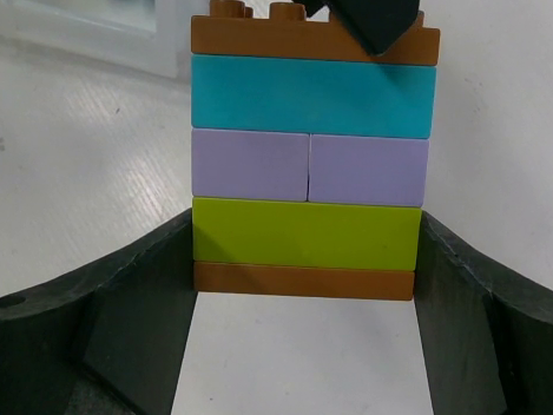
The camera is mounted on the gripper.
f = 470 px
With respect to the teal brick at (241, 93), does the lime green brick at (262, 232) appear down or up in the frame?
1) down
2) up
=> 1
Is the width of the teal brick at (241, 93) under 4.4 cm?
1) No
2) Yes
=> 2
